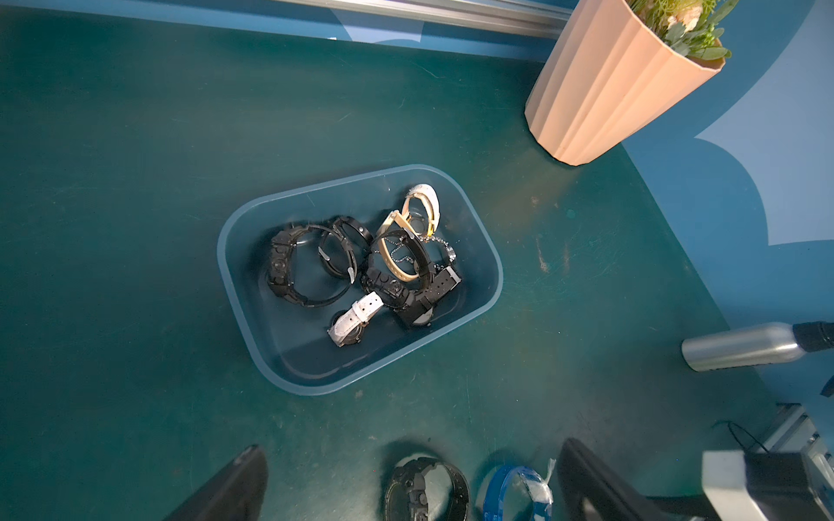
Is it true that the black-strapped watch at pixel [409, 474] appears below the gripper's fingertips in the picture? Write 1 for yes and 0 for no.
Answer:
1
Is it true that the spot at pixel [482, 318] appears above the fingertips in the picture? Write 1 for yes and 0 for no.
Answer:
1
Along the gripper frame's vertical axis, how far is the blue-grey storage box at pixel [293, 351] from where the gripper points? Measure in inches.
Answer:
down 3.6 inches
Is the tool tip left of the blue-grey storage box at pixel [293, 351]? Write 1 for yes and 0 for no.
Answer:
0
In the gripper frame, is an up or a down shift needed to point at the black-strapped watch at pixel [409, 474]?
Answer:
down
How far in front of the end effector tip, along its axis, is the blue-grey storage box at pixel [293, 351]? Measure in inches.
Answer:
5.8 inches
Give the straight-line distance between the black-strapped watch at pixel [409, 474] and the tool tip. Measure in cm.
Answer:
17.9 centimetres
